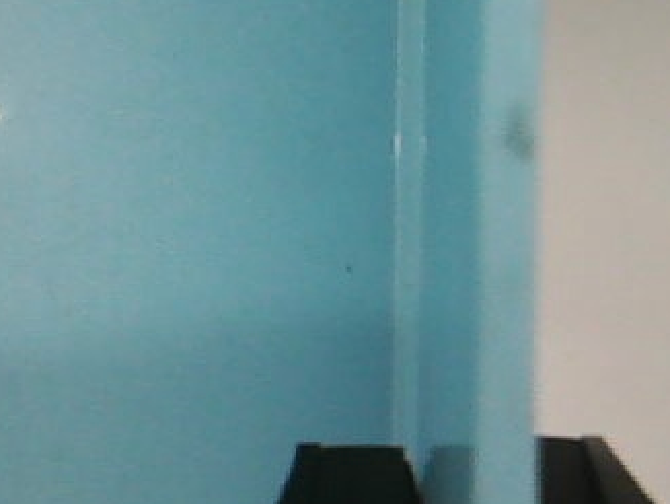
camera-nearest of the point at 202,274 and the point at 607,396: point at 202,274
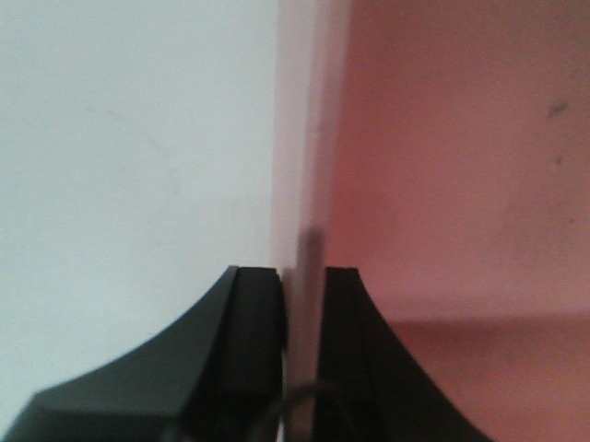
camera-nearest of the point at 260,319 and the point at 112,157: point at 260,319
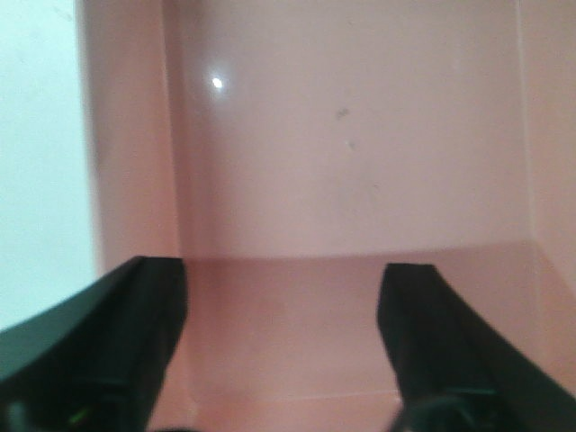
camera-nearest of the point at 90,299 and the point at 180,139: point at 90,299
